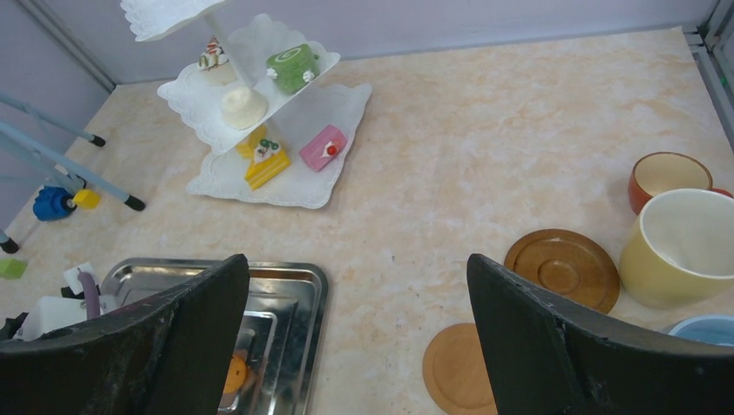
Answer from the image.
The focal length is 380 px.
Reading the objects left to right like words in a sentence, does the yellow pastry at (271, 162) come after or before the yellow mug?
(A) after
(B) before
(B) before
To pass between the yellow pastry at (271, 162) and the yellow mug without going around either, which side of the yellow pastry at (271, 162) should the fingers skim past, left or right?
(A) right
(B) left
(A) right
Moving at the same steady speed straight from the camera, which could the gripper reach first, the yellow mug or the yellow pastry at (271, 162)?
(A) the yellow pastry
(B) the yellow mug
(B) the yellow mug
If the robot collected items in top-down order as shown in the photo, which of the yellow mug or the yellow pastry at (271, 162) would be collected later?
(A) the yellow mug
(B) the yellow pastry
(A) the yellow mug
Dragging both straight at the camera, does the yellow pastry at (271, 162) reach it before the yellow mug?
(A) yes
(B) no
(B) no
